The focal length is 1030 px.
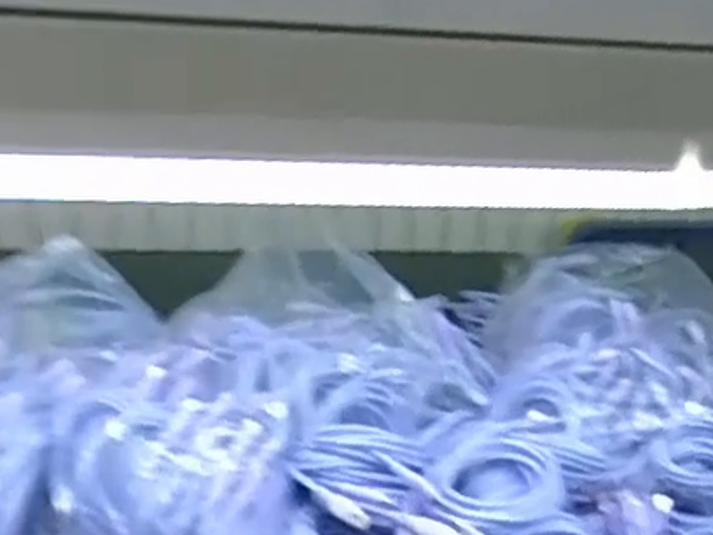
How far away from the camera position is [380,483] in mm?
583

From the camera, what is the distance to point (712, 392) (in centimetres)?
78.2

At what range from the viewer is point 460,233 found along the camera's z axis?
2.838 feet

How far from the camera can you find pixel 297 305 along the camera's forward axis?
2.939 feet

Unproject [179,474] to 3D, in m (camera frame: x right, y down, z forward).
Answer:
(-0.104, 0.123, 0.612)

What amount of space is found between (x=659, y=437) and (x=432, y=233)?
262 mm

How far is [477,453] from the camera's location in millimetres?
623

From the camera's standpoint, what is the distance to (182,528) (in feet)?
1.94

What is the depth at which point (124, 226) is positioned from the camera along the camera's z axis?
0.85 metres

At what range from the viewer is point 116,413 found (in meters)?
0.66

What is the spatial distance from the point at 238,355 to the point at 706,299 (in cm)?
45.8

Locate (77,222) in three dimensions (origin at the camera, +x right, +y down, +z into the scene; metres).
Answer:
(-0.218, -0.034, 0.842)

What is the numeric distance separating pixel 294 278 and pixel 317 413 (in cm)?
23.4

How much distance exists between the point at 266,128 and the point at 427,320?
1.289ft

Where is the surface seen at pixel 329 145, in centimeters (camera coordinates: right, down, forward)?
(-1.2, -5.8, 50.4)

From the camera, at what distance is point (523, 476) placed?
61.2 centimetres
